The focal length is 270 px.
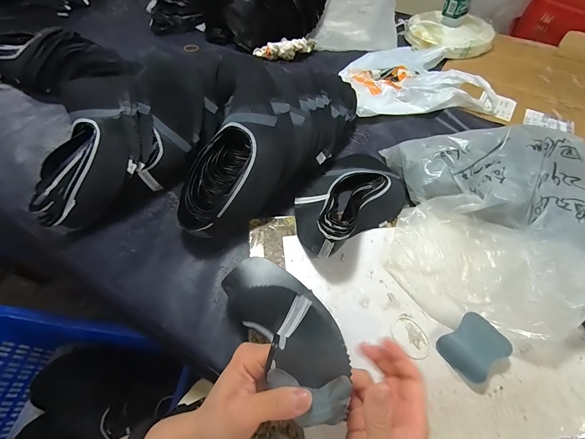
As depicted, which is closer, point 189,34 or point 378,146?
point 378,146

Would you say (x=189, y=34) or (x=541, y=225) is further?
(x=189, y=34)

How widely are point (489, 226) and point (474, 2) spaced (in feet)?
6.463

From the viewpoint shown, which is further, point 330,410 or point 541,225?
point 541,225

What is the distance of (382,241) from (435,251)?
0.252ft

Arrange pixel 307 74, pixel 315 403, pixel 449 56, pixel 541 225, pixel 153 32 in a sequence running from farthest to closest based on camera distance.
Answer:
pixel 153 32 > pixel 449 56 > pixel 307 74 > pixel 541 225 > pixel 315 403

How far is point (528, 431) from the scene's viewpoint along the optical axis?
1.020ft

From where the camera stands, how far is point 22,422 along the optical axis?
0.873 meters

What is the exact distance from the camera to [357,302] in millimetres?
387

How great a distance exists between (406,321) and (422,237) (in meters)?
0.130

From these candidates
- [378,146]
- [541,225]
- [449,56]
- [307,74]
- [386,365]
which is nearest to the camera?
[386,365]

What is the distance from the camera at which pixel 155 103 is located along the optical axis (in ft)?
1.515

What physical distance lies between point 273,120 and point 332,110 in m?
0.155

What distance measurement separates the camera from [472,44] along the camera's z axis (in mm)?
741

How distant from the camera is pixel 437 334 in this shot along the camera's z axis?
0.363m

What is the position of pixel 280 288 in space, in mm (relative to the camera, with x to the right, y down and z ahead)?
(-14, 81, 322)

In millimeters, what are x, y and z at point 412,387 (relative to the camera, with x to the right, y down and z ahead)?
(108, 151, 247)

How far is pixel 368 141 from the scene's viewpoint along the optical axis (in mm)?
590

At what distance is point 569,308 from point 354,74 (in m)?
0.605

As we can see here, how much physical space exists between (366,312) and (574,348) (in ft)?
0.879

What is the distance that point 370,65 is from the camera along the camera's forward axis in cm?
72.0

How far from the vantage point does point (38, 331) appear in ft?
2.990

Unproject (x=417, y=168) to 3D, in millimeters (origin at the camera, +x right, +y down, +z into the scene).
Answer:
(216, -88, 475)
